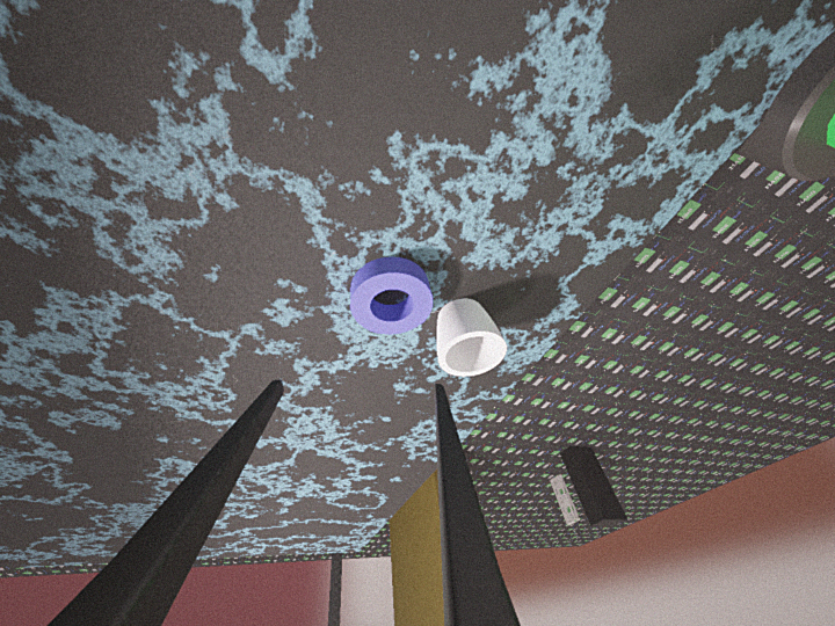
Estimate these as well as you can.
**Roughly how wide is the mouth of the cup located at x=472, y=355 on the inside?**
42 mm

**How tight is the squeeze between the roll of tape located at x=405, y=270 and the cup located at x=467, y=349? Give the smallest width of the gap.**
14 mm

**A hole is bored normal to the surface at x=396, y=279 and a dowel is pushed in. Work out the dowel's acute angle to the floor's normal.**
0 degrees

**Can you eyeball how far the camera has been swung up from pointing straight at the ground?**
44 degrees

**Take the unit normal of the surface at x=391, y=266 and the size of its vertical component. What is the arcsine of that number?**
0 degrees

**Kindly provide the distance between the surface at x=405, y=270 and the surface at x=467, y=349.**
95 mm

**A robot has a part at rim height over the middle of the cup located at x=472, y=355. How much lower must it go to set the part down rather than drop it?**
35 mm

